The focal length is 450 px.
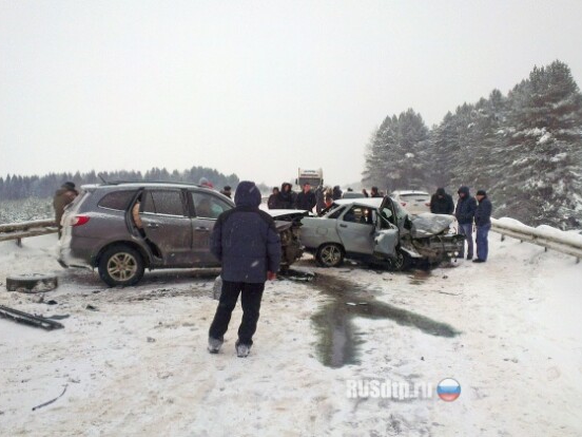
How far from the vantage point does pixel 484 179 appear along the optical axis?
48632 millimetres

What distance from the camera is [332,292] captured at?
27.1ft

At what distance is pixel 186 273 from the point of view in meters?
9.58

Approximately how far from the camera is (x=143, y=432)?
335cm

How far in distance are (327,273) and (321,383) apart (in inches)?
235

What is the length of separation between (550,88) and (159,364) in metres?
36.4

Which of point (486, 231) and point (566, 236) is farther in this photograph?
point (486, 231)

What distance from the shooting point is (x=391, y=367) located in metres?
4.69

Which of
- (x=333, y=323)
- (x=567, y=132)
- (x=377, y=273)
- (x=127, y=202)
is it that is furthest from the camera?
(x=567, y=132)

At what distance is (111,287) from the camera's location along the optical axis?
26.5ft

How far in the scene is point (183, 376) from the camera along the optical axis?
14.3 feet

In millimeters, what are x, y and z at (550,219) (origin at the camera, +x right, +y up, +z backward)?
(17696, -39, -30955)

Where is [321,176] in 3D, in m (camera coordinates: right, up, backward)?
(2.26, 3.16, -33.85)

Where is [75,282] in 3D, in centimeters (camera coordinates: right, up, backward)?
(-419, -124, -852)

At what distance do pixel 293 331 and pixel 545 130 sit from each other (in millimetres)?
33140

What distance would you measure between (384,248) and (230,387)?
6.74 m

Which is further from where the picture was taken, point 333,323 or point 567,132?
point 567,132

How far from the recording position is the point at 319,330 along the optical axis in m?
5.91

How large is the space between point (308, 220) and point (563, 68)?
31.9 m

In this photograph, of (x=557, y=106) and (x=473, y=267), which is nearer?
(x=473, y=267)

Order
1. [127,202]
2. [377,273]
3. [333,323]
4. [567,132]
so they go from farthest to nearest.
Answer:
[567,132]
[377,273]
[127,202]
[333,323]

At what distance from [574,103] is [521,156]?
5.29 m

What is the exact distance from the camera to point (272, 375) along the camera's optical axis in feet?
14.5
